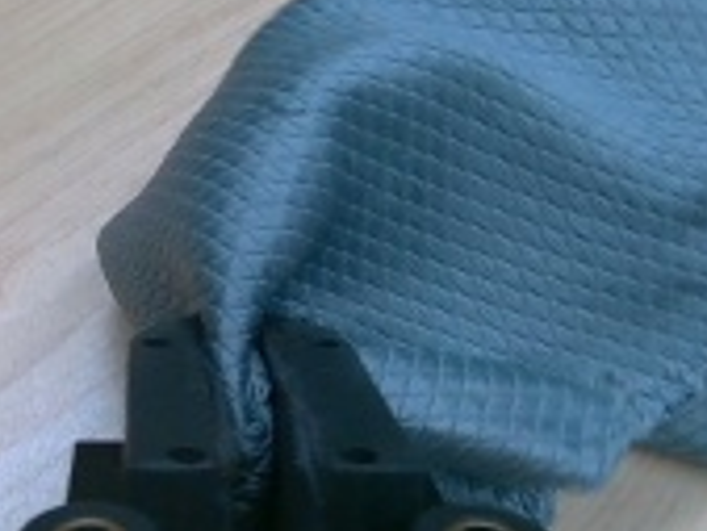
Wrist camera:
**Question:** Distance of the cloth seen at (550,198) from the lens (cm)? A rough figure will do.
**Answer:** 11 centimeters.

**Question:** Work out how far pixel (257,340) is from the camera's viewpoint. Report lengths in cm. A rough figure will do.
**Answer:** 10 centimeters.

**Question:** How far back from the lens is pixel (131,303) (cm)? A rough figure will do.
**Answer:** 13 centimeters.

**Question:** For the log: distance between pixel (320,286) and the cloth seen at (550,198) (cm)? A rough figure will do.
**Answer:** 3 centimeters.

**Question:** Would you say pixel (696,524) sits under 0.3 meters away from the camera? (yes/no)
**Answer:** Yes.

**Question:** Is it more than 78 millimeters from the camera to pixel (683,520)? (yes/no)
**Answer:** Yes.

